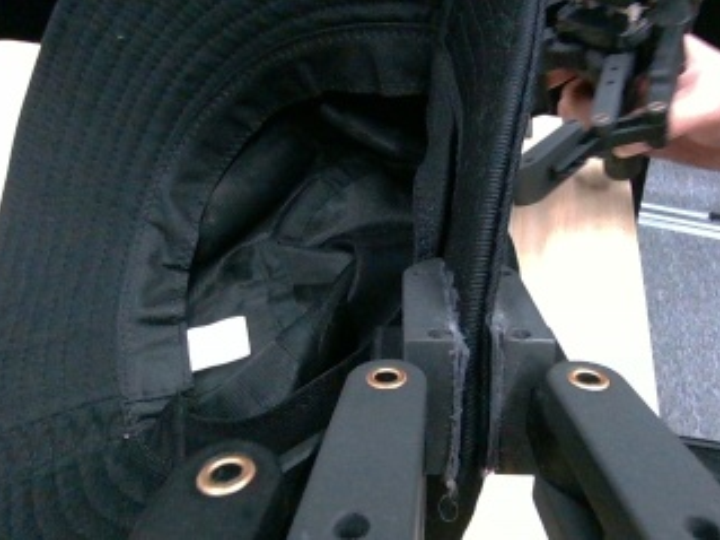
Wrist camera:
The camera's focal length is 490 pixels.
<question>How wide is the white label from the gripper's point of view?
1: 20.5 cm 2: 10.6 cm 3: 5.5 cm 4: 2.9 cm</question>
<answer>4</answer>
<question>How far off is the white label from whoever took this picture?
1: 24.3 cm 2: 50.3 cm 3: 35.0 cm 4: 16.9 cm</question>
<answer>1</answer>
